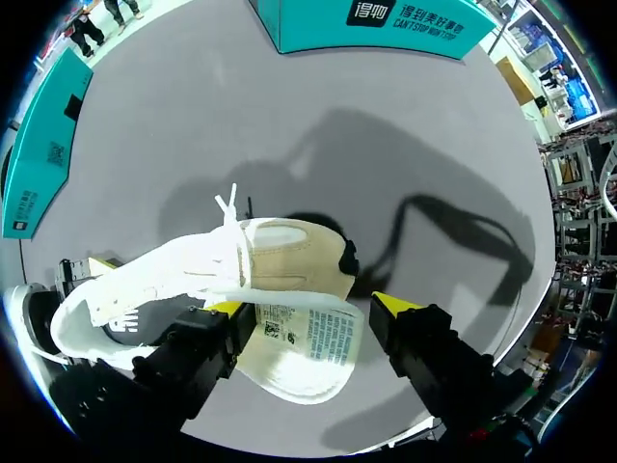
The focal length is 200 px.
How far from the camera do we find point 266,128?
7.15 inches

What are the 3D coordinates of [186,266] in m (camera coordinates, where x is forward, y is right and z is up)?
(0.136, -0.100, -0.035)

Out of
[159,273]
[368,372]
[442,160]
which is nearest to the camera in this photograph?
[159,273]

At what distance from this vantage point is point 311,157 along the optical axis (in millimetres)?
185

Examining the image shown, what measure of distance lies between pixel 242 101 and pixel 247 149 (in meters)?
0.059

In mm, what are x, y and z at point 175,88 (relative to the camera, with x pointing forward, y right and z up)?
(171, -172, 168)

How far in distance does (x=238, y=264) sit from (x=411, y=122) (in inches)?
9.24

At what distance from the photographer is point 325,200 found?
18.5cm

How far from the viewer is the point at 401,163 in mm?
196

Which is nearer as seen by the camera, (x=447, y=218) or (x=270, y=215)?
(x=270, y=215)

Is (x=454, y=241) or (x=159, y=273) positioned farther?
(x=454, y=241)

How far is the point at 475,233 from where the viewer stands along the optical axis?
0.206m

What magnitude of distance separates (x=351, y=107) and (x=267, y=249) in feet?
0.549

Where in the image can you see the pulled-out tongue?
(308, 337)

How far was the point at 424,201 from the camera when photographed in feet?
0.647

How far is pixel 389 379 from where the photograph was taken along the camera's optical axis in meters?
0.184

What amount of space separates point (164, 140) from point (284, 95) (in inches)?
5.58

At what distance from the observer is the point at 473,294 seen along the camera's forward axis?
20.3 cm
